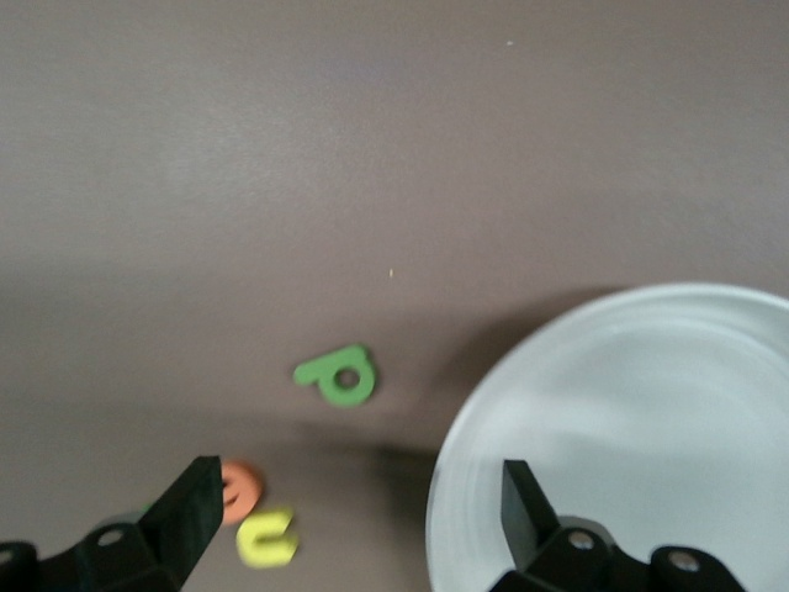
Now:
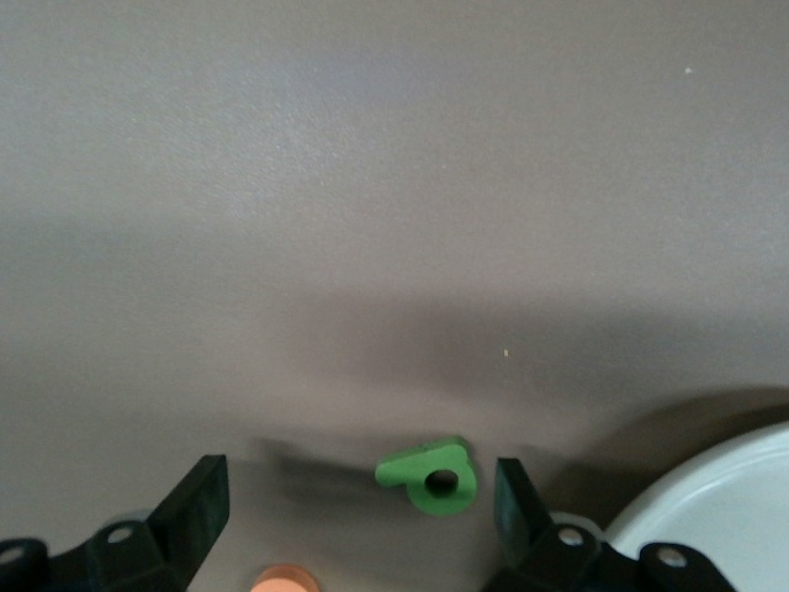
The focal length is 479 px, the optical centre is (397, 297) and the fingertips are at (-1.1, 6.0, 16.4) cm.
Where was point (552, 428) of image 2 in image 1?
[429, 334]
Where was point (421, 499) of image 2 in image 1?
[332, 393]
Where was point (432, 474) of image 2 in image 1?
[338, 371]
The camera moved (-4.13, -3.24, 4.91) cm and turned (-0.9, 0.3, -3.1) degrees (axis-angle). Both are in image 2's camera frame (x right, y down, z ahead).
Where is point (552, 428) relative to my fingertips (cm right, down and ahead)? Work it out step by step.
Match in image 1: (429, 334)
Lens distortion: small
Corrected for the turn = (429, 334) rotated by (0.9, -0.3, 3.1) degrees = (425, 328)
Disparity in x = 425 - 552 = -127 px
Pixels from centre = 425 - 397 = 28 px
Depth = (focal length · move right - pixels from centre · move ahead) / disparity = (479 · (-4.13) - 28 · 4.91) / (-127) = (-1978.27 - 137.48) / (-127) = -2115.75 / (-127) = 16.7 cm
Right of the camera = (x - centre x) · depth / focal length = (552 - 397) · 16.7 / 479 = 5.4 cm
Down from the camera = (y - centre y) · depth / focal length = (428 - 297) · 16.7 / 479 = 4.6 cm
Offset = (right, down, depth) - fingertips = (5.4, 4.6, 16.7) - (-1.1, 6.0, 16.4) = (6.5, -1.4, 0.3) cm
Would the fingertips close on that exact spot? no
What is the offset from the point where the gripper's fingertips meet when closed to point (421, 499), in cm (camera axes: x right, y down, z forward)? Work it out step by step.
Match in image 1: (332, 393)
Lens distortion: small
Corrected for the turn = (332, 393) rotated by (0.9, -0.3, 3.1) degrees = (325, 382)
Disparity in y = 382 - 499 = -117 px
Pixels from centre = 382 - 297 = 85 px
Depth = (focal length · move down - pixels from centre · move ahead) / disparity = (479 · (-3.24) - 85 · 4.91) / (-117) = (-1551.96 - 417.35) / (-117) = -1969.31 / (-117) = 16.8 cm
Right of the camera = (x - centre x) · depth / focal length = (421 - 397) · 16.8 / 479 = 0.8 cm
Down from the camera = (y - centre y) · depth / focal length = (499 - 297) · 16.8 / 479 = 7.1 cm
Offset = (right, down, depth) - fingertips = (0.8, 7.1, 16.8) - (-1.1, 6.0, 16.4) = (1.9, 1.1, 0.4) cm
Would the fingertips close on that exact spot? maybe
